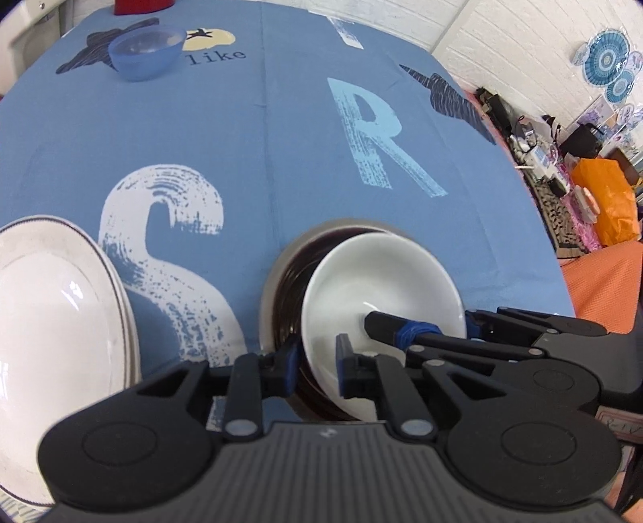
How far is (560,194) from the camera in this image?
746 millimetres

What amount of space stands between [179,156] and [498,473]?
0.942ft

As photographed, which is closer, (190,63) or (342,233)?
(342,233)

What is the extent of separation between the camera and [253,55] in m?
0.338

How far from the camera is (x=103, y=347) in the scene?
144 millimetres

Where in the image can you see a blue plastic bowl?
(147, 52)

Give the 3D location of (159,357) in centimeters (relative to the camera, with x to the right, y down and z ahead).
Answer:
(-11.0, 5.7, 16.3)

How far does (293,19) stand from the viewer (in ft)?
1.495

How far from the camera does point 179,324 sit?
0.581 feet

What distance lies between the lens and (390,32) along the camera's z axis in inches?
23.78

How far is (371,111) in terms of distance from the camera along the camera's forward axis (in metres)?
0.360

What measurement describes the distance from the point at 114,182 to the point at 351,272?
0.686 ft

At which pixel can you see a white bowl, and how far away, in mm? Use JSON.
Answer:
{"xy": [382, 281], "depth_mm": 193}

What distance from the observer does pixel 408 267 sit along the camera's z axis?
0.605 feet

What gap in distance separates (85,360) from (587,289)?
1006 mm

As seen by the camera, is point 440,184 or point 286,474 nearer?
point 286,474

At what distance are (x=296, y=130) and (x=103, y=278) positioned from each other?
0.773 feet

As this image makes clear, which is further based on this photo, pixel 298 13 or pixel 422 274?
pixel 298 13

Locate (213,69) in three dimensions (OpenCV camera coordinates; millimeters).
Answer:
(-149, -250, 297)
